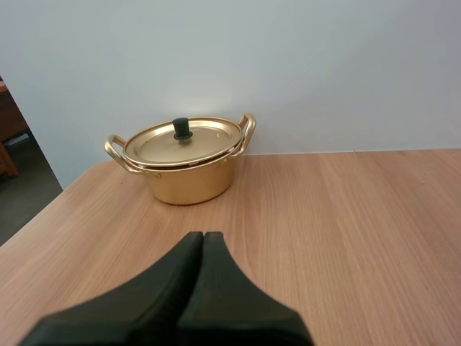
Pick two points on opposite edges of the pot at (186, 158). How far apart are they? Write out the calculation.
True size ≈ 11.8 cm
Edge pixels: (178, 119), (185, 204)
Apparent size = √((185 − 178)² + (204 − 119)²) = 85 px
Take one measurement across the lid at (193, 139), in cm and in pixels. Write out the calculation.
True size ≈ 16.4 cm
Edge pixels: (124, 148), (241, 134)
Apparent size = √((241 − 124)² + (148 − 134)²) = 118 px
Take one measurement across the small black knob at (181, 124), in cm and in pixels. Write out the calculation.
True size ≈ 2.9 cm
Edge pixels: (181, 117), (183, 138)
Apparent size = √((183 − 181)² + (138 − 117)²) = 21 px
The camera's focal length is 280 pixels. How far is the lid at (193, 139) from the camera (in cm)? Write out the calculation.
Depth = focal length × true size / apparent size = 280 × 16.4 / 118 = 38.9 cm
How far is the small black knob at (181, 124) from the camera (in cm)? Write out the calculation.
Depth = focal length × true size / apparent size = 280 × 2.9 / 21 = 38.7 cm
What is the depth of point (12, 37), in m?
0.441
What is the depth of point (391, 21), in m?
0.377
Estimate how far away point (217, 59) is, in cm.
42.8
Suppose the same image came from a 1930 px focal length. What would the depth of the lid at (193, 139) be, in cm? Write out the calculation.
Depth = focal length × true size / apparent size = 1930 × 16.4 / 118 = 268.2 cm
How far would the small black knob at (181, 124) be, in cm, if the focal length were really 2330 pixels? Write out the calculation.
Depth = focal length × true size / apparent size = 2330 × 2.9 / 21 = 321.8 cm
